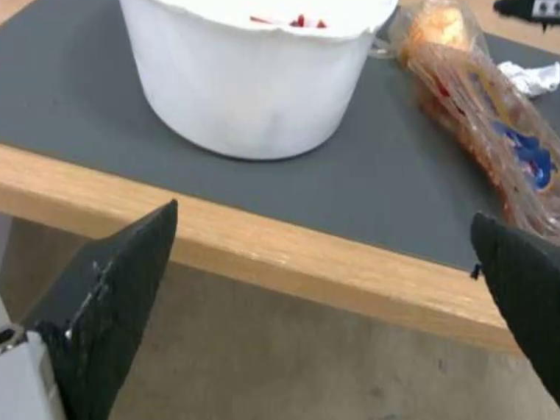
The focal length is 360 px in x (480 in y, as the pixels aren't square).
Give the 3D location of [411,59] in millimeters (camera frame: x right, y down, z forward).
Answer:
(145, -124, 387)

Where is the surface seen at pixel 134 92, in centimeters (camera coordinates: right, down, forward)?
(-12.1, -7.4, 30.4)

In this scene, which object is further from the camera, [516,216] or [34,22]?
[34,22]

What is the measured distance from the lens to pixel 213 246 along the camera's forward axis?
0.233 metres

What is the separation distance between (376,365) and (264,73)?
93.5 cm

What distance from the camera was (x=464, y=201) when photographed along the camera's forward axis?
0.958 feet

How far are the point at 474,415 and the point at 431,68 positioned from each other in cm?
90.7

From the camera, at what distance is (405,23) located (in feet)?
1.292

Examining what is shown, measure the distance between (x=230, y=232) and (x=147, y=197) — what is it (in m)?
0.060

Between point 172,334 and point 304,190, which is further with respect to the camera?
point 172,334

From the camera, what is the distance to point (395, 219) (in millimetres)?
268

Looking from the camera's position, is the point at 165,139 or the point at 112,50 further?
the point at 112,50

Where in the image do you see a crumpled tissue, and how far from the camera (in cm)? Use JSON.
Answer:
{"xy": [531, 77], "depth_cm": 41.5}

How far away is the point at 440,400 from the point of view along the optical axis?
0.981 m

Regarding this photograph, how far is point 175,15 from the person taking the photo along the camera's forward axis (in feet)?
0.690

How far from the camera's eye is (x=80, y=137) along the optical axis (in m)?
0.266

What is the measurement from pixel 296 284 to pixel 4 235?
1.164 meters

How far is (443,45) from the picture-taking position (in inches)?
14.45
